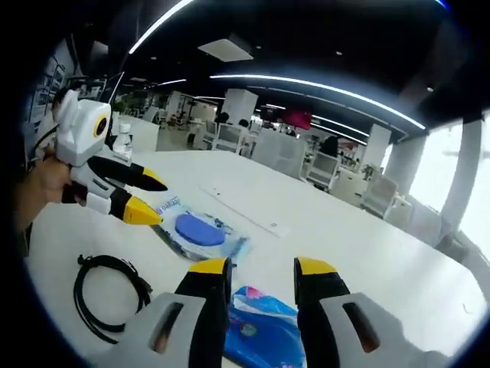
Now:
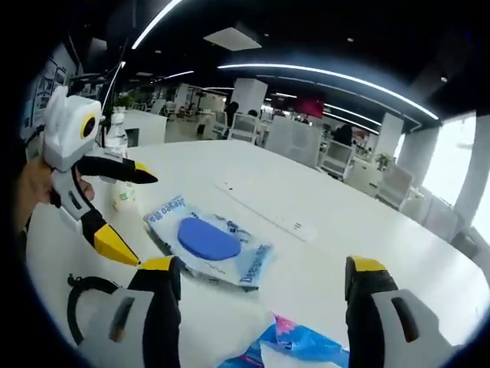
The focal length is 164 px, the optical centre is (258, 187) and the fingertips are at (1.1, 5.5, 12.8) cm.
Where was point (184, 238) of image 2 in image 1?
[181, 229]
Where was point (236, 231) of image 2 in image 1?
[221, 226]
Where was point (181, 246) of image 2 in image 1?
[178, 234]
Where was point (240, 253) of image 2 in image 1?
[224, 242]
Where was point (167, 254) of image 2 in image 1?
[166, 240]
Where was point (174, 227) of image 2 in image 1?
[172, 220]
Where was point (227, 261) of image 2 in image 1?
[214, 247]
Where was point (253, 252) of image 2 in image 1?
[234, 242]
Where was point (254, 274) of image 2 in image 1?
[234, 256]
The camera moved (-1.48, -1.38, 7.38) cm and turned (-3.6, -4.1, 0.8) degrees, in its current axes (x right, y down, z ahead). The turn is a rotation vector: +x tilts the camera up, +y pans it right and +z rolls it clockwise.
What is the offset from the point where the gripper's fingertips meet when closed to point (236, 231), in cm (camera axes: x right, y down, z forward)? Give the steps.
Match in image 1: (221, 226)
Lens distortion: small
With the camera's turn undone = (221, 226) rotated by (3.6, 4.1, -0.8) degrees = (234, 215)
Disparity in y = 215 - 231 = -16 px
Pixels from centre = 215 - 187 = 28 px
Depth = (focal length * move down - pixels from centre * move ahead) / disparity = (164 * (-1.38) - 28 * 7.38) / (-16) = (-226.32 - 206.64) / (-16) = -432.96 / (-16) = 27.1 cm
Right of the camera: about -3.9 cm
Down from the camera: about 7.5 cm
Offset = (right, down, depth) - fingertips = (-3.9, 7.5, 27.1) - (1.1, 5.5, 12.8) = (-5.0, 2.0, 14.3) cm
Would the fingertips close on that exact spot? no
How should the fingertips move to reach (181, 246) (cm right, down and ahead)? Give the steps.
Match in image 1: (178, 234)
Lens distortion: too large to triangulate
Estimated depth: about 21.0 cm
Right of the camera: about -11.3 cm
Down from the camera: about 8.7 cm
Offset = (right, down, depth) - fingertips = (-11.3, 8.7, 21.0) - (1.1, 5.5, 12.8) = (-12.4, 3.2, 8.2) cm
Would the fingertips close on that exact spot? no
